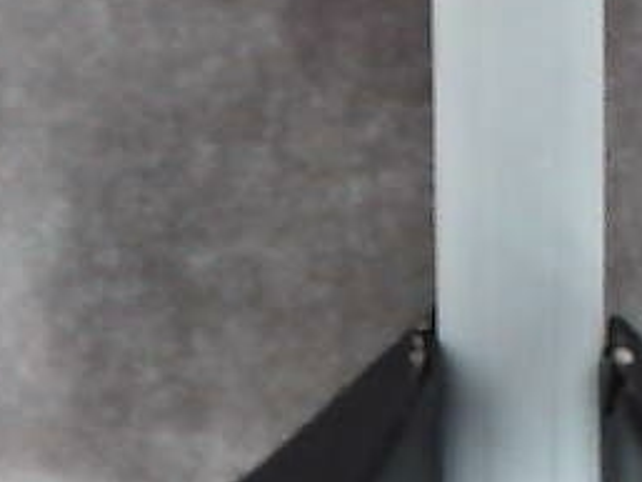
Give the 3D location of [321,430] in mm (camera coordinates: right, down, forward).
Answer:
(0, 17, 106)

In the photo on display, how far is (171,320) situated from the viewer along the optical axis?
5.60 inches

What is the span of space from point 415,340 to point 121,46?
1.97 inches

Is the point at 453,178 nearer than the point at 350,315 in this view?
Yes

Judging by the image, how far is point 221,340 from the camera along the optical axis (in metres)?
0.143

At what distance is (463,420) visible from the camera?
12.0 centimetres

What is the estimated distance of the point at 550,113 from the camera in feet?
0.369

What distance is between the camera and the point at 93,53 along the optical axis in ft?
0.458

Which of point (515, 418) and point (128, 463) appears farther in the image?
point (128, 463)

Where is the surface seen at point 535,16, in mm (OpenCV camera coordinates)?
(21, -23, 111)

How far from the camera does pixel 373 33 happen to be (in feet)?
0.457

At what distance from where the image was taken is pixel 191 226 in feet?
0.464

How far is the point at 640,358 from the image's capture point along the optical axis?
0.381 ft

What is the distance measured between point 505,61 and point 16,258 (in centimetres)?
6.4

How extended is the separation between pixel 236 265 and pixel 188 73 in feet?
0.078

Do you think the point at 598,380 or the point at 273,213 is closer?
the point at 598,380

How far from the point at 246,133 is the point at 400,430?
0.159 ft

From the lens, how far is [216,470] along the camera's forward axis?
0.472 ft

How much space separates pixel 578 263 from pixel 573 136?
0.013 meters

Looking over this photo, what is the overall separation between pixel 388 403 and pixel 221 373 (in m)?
0.037

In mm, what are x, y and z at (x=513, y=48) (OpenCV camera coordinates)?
(19, -19, 112)
